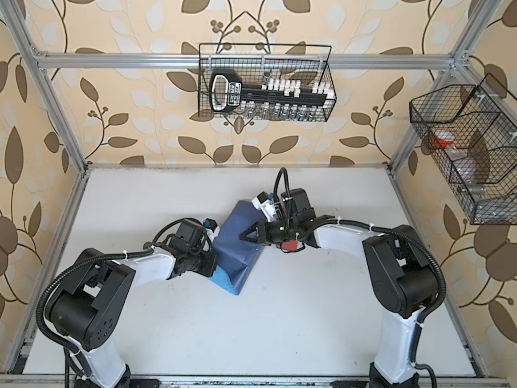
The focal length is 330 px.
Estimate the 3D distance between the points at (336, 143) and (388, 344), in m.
0.75
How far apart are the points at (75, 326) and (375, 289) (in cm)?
48.2
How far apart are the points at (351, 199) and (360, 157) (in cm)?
20.8
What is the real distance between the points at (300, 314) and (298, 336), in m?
0.06
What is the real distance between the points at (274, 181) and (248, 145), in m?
0.34
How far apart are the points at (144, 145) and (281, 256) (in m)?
0.62
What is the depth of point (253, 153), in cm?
122.4
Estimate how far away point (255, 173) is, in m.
1.23
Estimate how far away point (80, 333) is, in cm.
46.8
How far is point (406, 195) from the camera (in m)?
1.20
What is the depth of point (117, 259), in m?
0.55
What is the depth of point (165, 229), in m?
0.89
